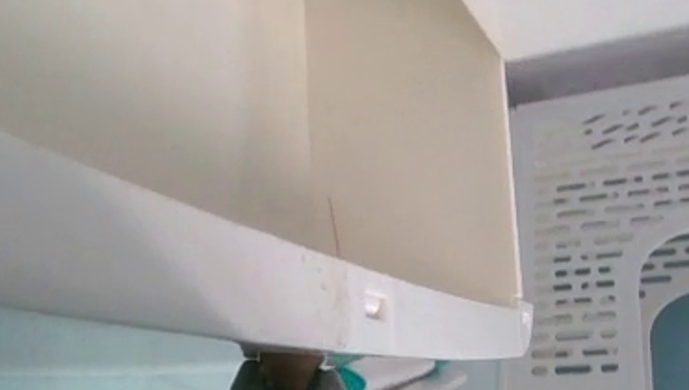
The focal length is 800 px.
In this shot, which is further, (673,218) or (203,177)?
(673,218)

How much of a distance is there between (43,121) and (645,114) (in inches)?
20.83

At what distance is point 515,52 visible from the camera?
24.2 centimetres

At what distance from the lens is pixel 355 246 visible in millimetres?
255

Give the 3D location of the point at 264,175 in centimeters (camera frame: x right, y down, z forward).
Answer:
(-2.4, -0.5, 24.1)

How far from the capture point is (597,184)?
1.924ft

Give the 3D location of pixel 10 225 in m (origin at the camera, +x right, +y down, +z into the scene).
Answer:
(-0.032, 0.003, 0.074)

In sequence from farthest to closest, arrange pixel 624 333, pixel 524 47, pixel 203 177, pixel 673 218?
pixel 673 218 → pixel 624 333 → pixel 524 47 → pixel 203 177

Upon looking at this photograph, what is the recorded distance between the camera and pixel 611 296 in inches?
20.76

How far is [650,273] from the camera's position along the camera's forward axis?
61.2cm

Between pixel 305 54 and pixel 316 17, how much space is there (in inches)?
0.51

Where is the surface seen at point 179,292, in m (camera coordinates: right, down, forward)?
(-0.020, 0.012, 0.095)

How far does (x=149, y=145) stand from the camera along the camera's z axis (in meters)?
0.194

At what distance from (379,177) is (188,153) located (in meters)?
0.072

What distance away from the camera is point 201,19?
221mm

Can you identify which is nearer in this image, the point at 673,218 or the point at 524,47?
the point at 524,47

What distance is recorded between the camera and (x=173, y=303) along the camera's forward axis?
0.094 meters

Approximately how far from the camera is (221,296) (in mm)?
102

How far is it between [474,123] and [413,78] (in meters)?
0.025

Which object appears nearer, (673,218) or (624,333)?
(624,333)

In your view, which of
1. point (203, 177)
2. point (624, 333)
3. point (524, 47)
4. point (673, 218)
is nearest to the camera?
point (203, 177)

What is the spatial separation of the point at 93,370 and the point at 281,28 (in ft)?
0.437

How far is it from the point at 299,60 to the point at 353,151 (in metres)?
0.036
